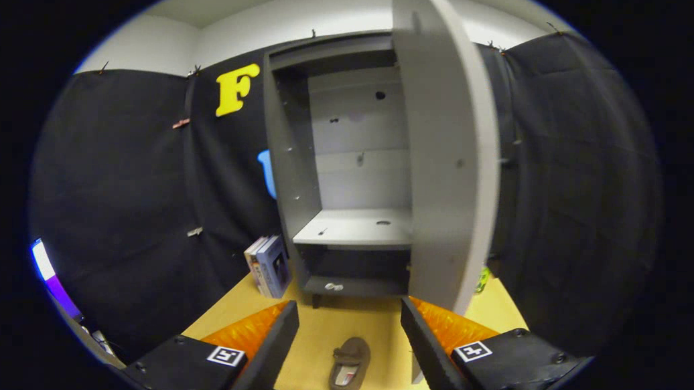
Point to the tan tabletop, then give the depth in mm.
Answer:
(317, 335), 535 mm

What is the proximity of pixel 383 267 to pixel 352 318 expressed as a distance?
230 millimetres

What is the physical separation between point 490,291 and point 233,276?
1.323 meters

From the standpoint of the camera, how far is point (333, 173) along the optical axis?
799mm

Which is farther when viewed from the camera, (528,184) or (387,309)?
(528,184)

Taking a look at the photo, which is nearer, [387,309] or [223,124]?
[387,309]

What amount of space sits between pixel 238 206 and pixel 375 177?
68.3cm

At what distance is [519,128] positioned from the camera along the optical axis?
0.857 m

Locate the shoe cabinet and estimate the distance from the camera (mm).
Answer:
(291, 181), 592 mm

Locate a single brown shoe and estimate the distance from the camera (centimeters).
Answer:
(350, 366), 38.2 centimeters

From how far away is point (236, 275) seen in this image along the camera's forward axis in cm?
111.9

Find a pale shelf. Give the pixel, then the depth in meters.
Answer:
(354, 228), 0.623 meters

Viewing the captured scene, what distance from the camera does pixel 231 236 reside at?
107.3cm

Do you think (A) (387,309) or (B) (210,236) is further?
(B) (210,236)

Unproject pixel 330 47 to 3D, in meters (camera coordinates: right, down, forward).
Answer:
(-0.043, -0.446, 0.447)

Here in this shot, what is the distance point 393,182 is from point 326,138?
29.9 centimetres

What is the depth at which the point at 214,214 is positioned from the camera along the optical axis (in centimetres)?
103.9

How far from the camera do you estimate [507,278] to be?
0.959 m

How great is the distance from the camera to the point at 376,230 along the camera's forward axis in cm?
59.2

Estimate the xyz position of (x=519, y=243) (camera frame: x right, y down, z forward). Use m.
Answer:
(0.956, 0.288, 0.911)

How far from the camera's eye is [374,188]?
78.3 centimetres
